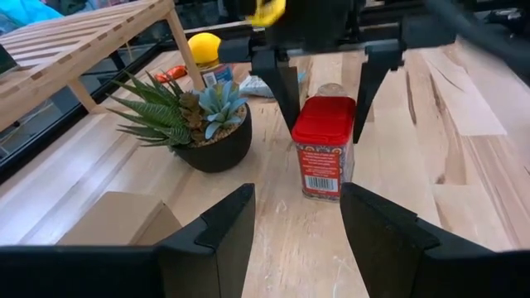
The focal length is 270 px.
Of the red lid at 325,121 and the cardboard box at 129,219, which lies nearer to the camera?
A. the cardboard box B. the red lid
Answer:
A. the cardboard box
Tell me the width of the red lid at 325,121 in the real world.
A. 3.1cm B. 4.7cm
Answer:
B. 4.7cm
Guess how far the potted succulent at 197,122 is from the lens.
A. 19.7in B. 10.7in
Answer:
B. 10.7in
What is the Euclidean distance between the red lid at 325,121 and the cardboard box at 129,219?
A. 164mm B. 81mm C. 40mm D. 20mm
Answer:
A. 164mm
